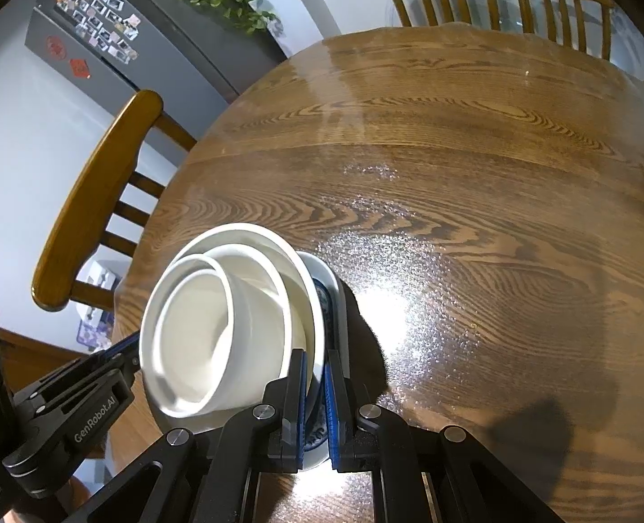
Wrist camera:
### Where along the depth axis is the surface at (359, 181), counting from the camera (cm)? Just the number.
22.8

### The surface at (401, 222) and the surface at (204, 346): which is further from the camera?
surface at (401, 222)

### If I'm looking through this camera, how far away is the surface at (135, 148) (cm)? Just the number.
40.0

### Estimate how far from the lens the surface at (224, 60) is. (in cm) Just the number.
85.3

### what is distance of the surface at (372, 338) to the camera
(in cm) Just the number.
17.1

### Straight-line distance, the surface at (204, 346) to the surface at (359, 181) (cm)? Just the number.
17.6

### i need the depth for the surface at (536, 239)
(in cm) Just the number.
15.0

